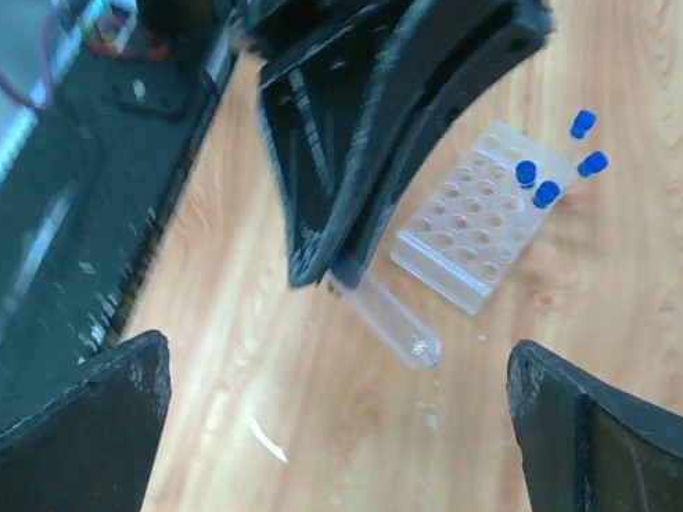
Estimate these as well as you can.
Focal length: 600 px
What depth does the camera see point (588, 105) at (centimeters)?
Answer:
51.7 centimeters.
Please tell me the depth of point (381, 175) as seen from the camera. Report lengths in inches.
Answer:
8.4 inches.
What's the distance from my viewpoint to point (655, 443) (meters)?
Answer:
0.078 meters.
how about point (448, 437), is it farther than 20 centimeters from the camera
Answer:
Yes.
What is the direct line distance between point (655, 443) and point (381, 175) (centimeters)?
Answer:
14.9 centimeters.
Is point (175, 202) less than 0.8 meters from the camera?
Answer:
Yes.
